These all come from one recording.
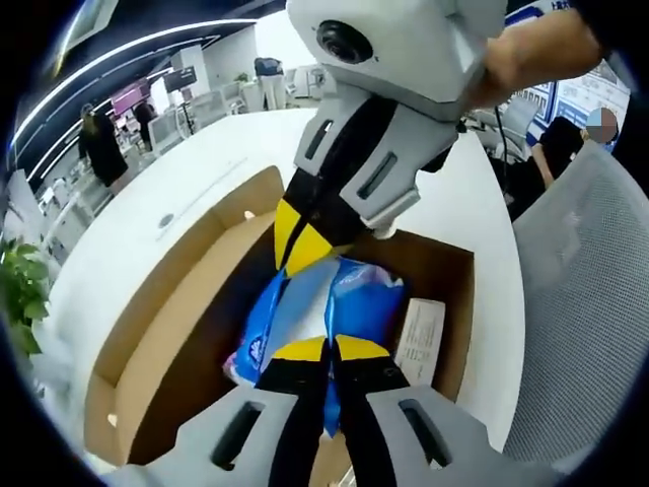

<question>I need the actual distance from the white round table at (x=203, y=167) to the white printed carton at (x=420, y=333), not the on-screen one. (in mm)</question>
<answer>591</answer>
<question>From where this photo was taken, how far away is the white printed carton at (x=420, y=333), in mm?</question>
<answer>121</answer>
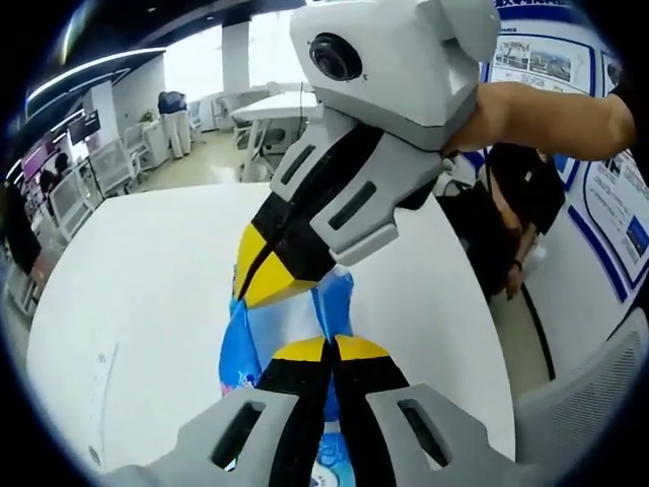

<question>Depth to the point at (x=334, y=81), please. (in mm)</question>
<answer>75</answer>
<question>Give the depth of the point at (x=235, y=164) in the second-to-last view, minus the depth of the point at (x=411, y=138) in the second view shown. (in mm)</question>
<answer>368</answer>
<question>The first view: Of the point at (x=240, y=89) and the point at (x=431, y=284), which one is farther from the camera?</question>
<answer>point at (x=240, y=89)</answer>
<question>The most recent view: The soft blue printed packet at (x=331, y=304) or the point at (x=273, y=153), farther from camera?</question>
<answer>point at (x=273, y=153)</answer>
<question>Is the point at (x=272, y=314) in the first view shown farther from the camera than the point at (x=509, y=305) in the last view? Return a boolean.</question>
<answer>false</answer>
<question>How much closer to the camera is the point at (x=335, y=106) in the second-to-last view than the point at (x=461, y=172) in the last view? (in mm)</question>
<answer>1310</answer>
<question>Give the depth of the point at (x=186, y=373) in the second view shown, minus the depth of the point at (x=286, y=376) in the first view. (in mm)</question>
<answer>108</answer>
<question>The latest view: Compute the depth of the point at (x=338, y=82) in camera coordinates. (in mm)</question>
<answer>75</answer>
